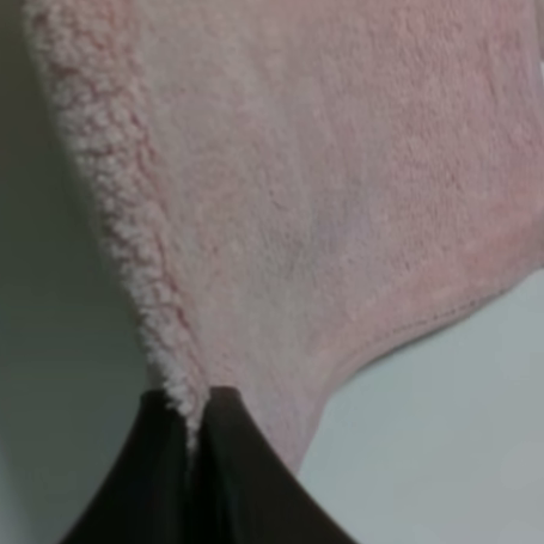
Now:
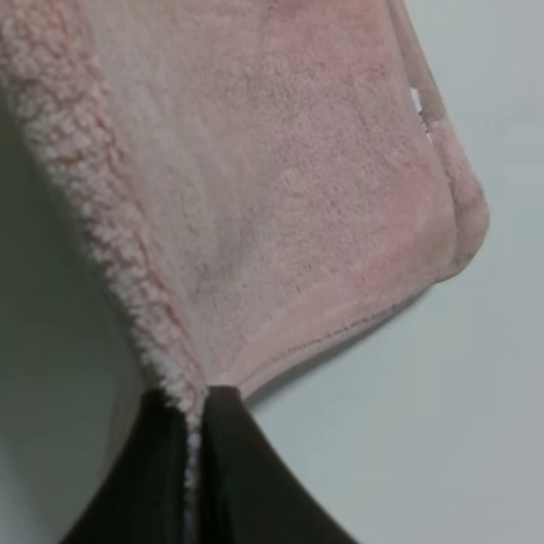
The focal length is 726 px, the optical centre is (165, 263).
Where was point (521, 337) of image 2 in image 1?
[500, 395]
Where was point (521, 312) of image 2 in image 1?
[505, 368]
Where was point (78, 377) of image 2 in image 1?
[15, 377]
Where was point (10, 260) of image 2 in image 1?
out of view
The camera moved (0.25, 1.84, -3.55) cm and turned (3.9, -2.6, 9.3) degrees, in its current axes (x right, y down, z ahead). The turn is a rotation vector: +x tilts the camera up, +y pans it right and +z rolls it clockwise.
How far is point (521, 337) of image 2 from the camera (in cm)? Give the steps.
In image 1: (500, 395)
Lens distortion: small
Corrected for the turn = (500, 395) rotated by (-3.9, 2.6, -9.3) degrees = (567, 389)
Shift in y = 389 - 337 = 52 px
Pixels from centre = 389 - 263 = 126 px
Depth = (focal length * move down - pixels from centre * move ahead) / shift = (726 * 1.84 - 126 * (-3.55)) / 52 = (1335.84 - (-447.3)) / 52 = 1783.14 / 52 = 34.3 cm
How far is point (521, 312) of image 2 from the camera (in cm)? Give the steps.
In image 1: (505, 368)
Lens distortion: small
Corrected for the turn = (505, 368) rotated by (-3.9, 2.6, -9.3) degrees = (567, 361)
Shift in y = 361 - 312 = 49 px
Pixels from centre = 361 - 263 = 98 px
Depth = (focal length * move down - pixels from centre * move ahead) / shift = (726 * 1.84 - 98 * (-3.55)) / 49 = (1335.84 - (-347.9)) / 49 = 1683.74 / 49 = 34.4 cm
